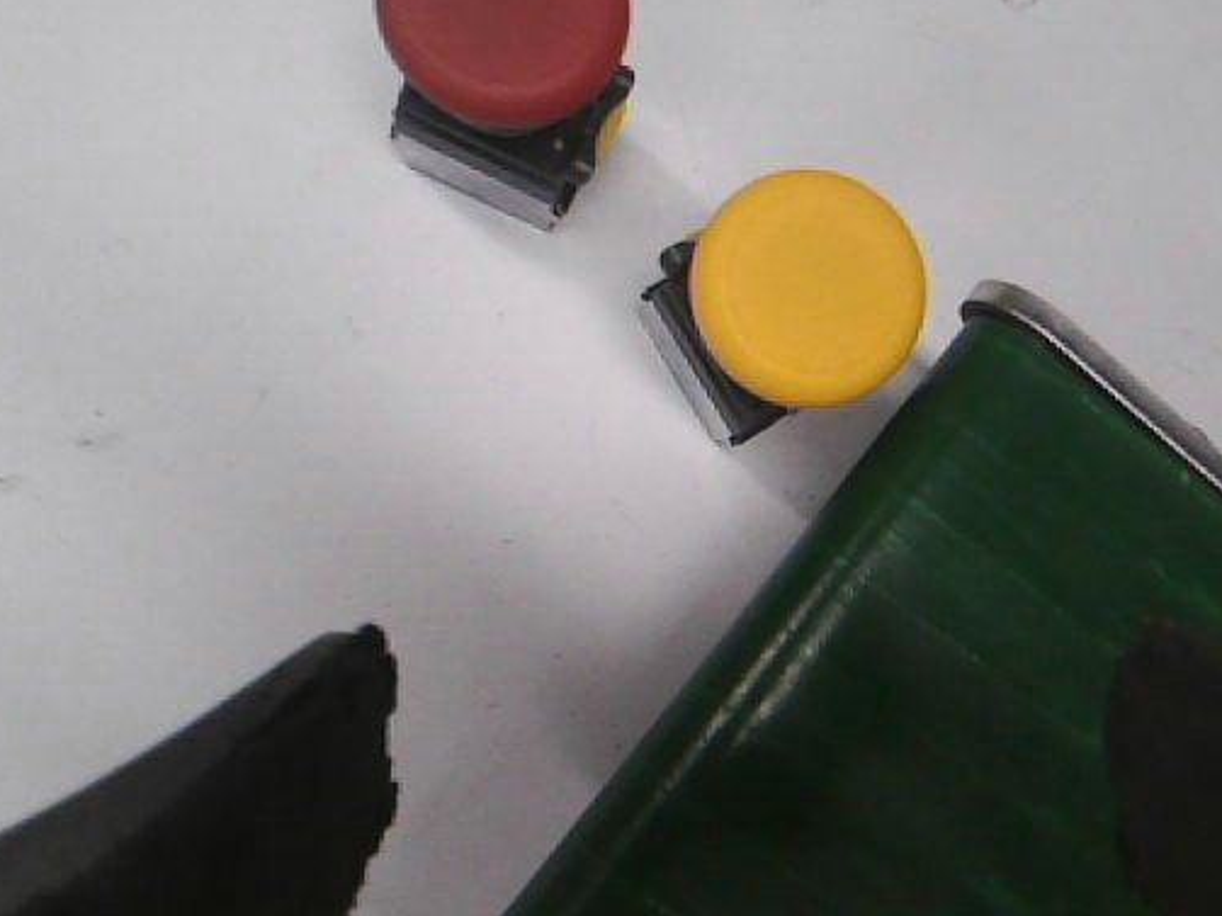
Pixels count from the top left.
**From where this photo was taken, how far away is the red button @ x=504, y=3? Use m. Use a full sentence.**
The range from the camera to the red button @ x=504, y=3 is 0.186 m.

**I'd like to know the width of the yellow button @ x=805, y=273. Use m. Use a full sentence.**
The breadth of the yellow button @ x=805, y=273 is about 0.038 m.

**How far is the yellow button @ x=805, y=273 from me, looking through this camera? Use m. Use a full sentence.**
The camera sees the yellow button @ x=805, y=273 at a depth of 0.192 m.

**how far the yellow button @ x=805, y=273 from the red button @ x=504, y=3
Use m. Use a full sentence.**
distance from the yellow button @ x=805, y=273 to the red button @ x=504, y=3 is roughly 0.062 m

